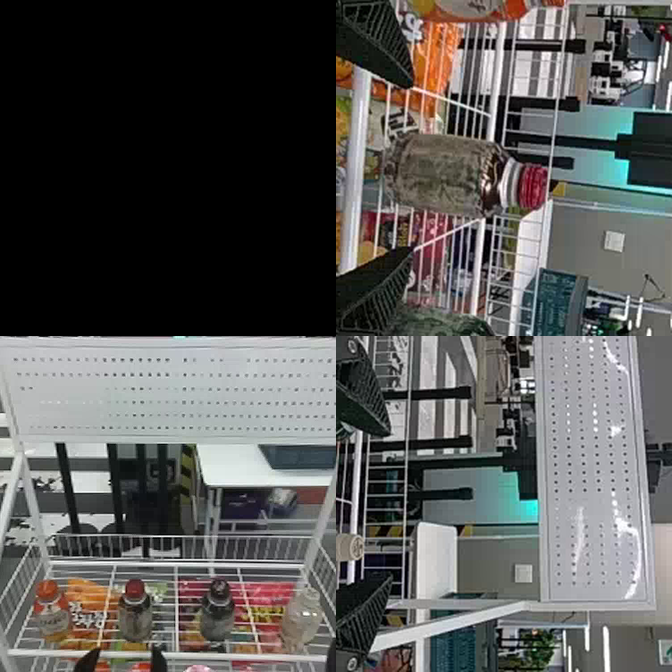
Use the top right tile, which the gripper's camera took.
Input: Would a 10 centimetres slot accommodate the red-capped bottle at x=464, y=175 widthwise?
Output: Yep.
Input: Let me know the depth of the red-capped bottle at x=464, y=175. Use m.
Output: 0.225 metres.
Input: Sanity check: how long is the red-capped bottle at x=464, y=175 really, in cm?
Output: 13.1 centimetres.
